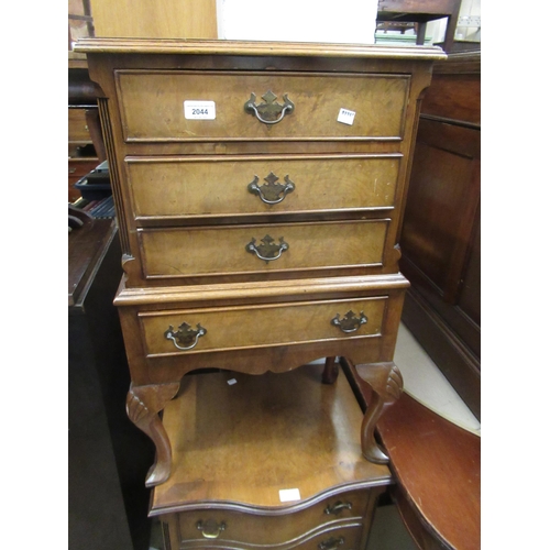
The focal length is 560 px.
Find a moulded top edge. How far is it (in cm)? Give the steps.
Pixel: (259, 47)
Edge pixels: (77, 44), (443, 54)
Apparent span = √((443 − 77)² + (54 − 44)²) = 366 px
Real span ≈ 51.3 cm
Depth = focal length × real span / apparent span = 560 × 51.3 / 366 = 78.5 cm
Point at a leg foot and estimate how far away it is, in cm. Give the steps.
Pixel: (153, 424)
Edge pixels: (147, 385), (160, 483)
Apparent span = √((160 − 147)² + (483 − 385)²) = 99 px
Real span ≈ 17.8 cm
Depth = focal length × real span / apparent span = 560 × 17.8 / 99 = 100.7 cm
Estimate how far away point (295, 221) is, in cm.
91.2
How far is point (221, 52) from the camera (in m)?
0.782
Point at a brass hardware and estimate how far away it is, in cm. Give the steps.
Pixel: (268, 108)
Edge pixels: (244, 107), (293, 109)
Apparent span = √((293 − 244)² + (109 − 107)²) = 49 px
Real span ≈ 7.2 cm
Depth = focal length × real span / apparent span = 560 × 7.2 / 49 = 82.3 cm
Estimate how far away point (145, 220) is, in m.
0.867
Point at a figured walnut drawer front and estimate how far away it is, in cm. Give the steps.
Pixel: (241, 88)
Edge pixels: (120, 103), (404, 106)
Apparent span = √((404 − 120)² + (106 − 103)²) = 284 px
Real span ≈ 42.1 cm
Depth = focal length × real span / apparent span = 560 × 42.1 / 284 = 83.0 cm
